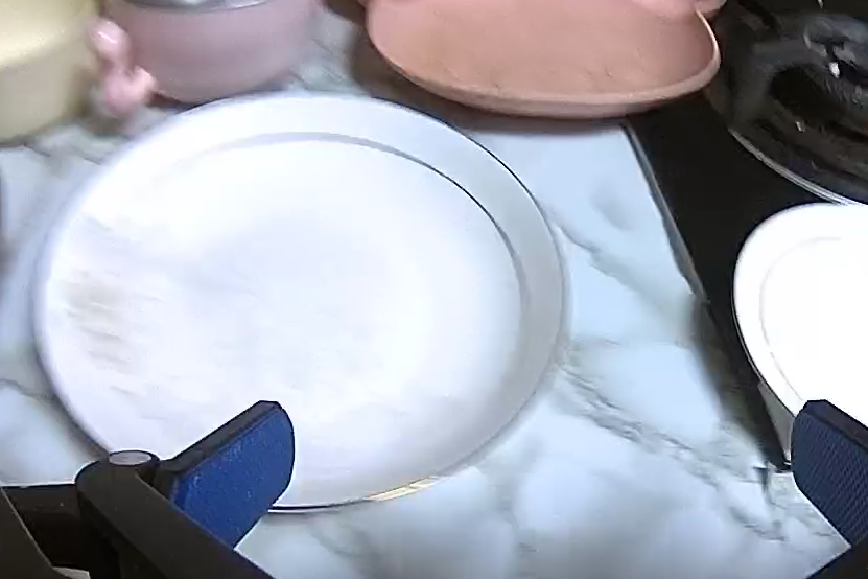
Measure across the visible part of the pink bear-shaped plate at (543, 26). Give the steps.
Real size ≈ 20.2 cm
Opposite edges: (364, 19), (717, 44)
Size in the image = √((717 − 364)² + (44 − 19)²) = 354 px
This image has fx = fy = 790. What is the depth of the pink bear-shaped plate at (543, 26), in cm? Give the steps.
Depth = focal length × real size ÷ size in the image = 790 × 20.2 ÷ 354 = 45.1 cm
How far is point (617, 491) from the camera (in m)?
0.280
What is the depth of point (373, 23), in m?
0.411
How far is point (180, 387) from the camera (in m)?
0.264
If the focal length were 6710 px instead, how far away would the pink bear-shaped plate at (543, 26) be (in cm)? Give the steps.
Depth = focal length × real size ÷ size in the image = 6710 × 20.2 ÷ 354 = 382.9 cm
